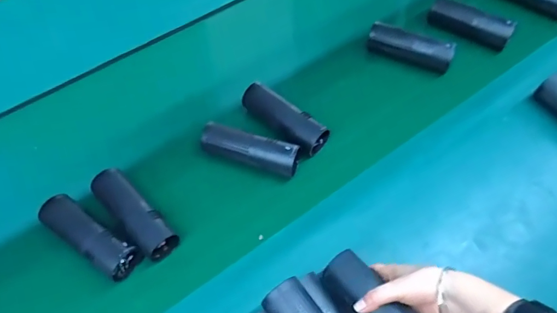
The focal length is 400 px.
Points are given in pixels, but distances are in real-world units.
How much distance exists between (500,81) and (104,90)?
84.6 centimetres

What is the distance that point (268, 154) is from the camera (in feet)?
2.130

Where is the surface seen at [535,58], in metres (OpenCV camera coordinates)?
(0.499, -0.190, 0.783)

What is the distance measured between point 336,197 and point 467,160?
23.4 centimetres

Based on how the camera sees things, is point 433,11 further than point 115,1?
No

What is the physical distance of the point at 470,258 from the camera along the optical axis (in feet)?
1.949

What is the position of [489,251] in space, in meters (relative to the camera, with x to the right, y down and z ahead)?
(0.316, 0.142, 0.604)

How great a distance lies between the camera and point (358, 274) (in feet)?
1.735

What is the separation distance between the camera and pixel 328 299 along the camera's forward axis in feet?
1.744

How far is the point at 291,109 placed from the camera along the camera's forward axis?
0.698 m

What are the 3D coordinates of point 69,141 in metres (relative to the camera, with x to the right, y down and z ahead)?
(-0.457, -0.032, 0.882)

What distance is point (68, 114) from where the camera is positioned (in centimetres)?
88.1

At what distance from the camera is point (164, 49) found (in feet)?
3.363

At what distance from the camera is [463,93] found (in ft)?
2.498

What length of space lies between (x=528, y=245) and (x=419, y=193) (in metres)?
0.175

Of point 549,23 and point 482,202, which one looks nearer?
point 482,202

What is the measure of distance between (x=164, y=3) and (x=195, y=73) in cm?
18.9

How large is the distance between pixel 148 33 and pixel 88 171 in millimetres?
388

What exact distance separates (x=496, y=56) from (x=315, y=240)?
51.4 centimetres

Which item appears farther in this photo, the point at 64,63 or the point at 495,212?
the point at 64,63

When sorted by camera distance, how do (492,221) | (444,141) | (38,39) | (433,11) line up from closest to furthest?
(492,221), (444,141), (433,11), (38,39)

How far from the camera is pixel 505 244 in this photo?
0.616 m

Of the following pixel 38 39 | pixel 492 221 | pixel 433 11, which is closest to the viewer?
pixel 492 221
